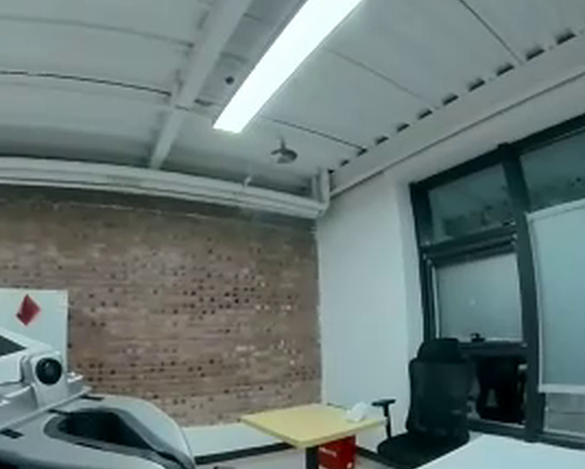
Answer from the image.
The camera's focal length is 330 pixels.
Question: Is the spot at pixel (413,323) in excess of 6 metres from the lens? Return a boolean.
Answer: False

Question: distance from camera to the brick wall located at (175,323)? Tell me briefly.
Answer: Roughly 2.80 metres from the viewpoint.

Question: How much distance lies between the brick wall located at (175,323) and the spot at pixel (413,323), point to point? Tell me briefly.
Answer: The distance is about 2.18 metres.

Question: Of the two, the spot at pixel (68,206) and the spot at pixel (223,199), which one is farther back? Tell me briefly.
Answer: Farther: the spot at pixel (223,199)

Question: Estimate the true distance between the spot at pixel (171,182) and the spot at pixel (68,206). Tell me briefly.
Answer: They're about 0.96 metres apart.

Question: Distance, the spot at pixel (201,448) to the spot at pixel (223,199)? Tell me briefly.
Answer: About 2.41 metres apart.

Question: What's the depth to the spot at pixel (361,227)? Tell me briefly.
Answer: That's 3.50 metres.

